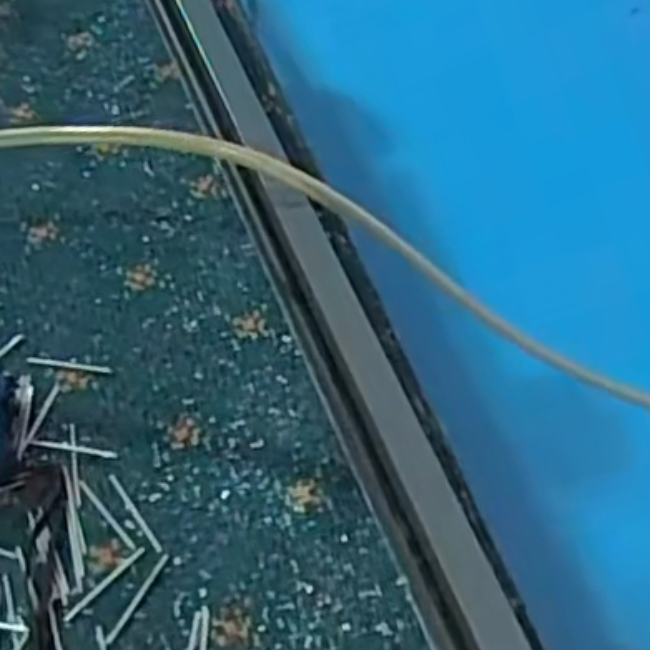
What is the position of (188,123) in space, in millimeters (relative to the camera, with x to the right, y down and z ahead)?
(-92, -135, 653)

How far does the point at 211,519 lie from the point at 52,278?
19.2cm

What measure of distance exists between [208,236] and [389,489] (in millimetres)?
243

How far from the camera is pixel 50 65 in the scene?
68.7 cm

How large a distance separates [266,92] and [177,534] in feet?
1.03

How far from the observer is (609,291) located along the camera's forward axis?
1909 mm

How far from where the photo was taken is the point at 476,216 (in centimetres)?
187.5

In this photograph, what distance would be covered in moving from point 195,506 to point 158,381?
3.17 inches

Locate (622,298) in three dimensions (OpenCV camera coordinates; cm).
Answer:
(57.0, -5.1, 190.7)

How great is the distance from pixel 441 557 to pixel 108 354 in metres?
0.24

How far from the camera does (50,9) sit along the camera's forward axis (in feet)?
2.37

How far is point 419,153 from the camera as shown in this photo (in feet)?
5.95

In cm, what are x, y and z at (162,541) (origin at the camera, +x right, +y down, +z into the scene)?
(-8.5, 11.2, 50.3)

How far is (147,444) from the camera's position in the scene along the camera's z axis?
53.4cm

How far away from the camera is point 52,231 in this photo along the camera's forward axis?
0.61m

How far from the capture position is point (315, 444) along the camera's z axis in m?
0.53

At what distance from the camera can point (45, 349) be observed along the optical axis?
56.7 cm
